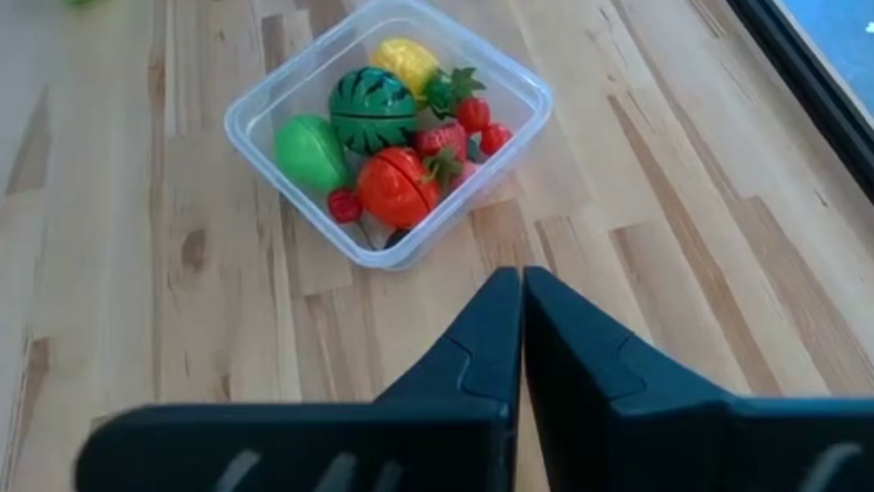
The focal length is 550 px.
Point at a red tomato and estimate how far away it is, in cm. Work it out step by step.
Position in the image: (398, 188)
Edge pixels: (369, 159), (425, 216)
Apparent size = √((425 − 369)² + (216 − 159)²) = 80 px
Real size ≈ 5.3 cm
Distance = focal length × real size ÷ apparent size = 550 × 5.3 ÷ 80 = 36.4 cm
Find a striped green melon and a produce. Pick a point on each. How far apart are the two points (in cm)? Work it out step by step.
Striped green melon: pixel (371, 101), depth ≈ 36.6 cm
Produce: pixel (307, 150), depth ≈ 37.5 cm
Offset across the image ≈ 5.5 cm
Depth offset = 37.5 − 36.6 = 0.9 cm
Straight-line distance = √(offset across the image² + depth offset²) = √(5.5² + 0.9²) = 5.6 cm
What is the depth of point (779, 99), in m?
0.427
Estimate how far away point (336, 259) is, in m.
0.383
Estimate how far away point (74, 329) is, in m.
0.367
